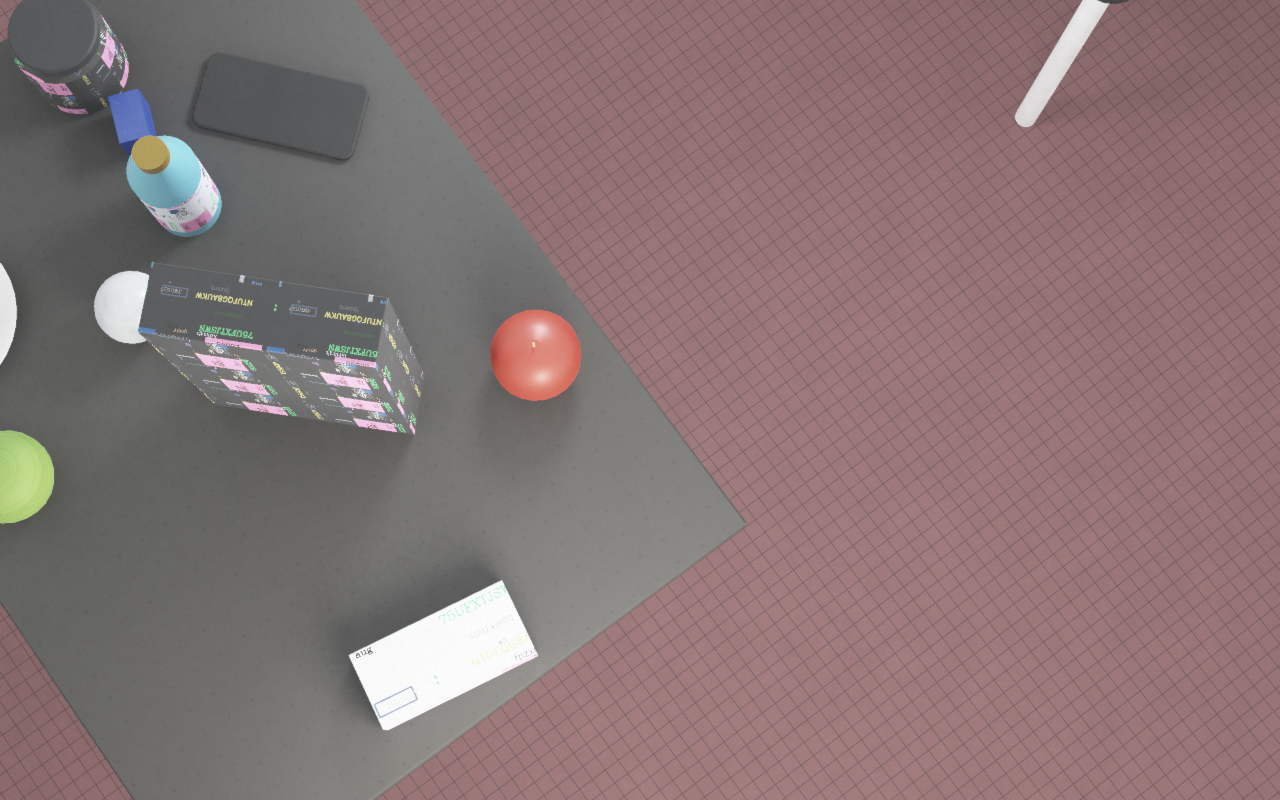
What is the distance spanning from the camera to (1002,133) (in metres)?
2.642

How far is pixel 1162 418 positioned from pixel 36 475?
1484 millimetres

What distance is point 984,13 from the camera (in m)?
2.674

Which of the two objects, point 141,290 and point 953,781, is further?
point 953,781

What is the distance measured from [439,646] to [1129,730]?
1.140m

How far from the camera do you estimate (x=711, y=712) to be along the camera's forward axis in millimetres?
2491

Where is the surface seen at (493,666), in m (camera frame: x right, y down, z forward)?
(-0.126, 0.229, 1.697)

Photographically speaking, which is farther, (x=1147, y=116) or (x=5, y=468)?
(x=1147, y=116)

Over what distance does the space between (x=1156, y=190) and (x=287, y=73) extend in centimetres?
129.4

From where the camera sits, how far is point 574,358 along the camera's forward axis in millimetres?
1731

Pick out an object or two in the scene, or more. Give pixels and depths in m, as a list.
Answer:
- box (285, 347): 1.487 m

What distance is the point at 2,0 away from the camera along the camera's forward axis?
266.2cm

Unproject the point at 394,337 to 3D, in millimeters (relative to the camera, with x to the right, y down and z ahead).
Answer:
(-195, -50, 1562)

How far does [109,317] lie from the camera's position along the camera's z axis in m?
1.731

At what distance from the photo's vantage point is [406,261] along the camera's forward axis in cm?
180.3

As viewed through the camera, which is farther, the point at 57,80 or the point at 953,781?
the point at 953,781

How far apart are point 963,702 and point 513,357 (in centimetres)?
102.9

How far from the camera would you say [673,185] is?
8.606ft
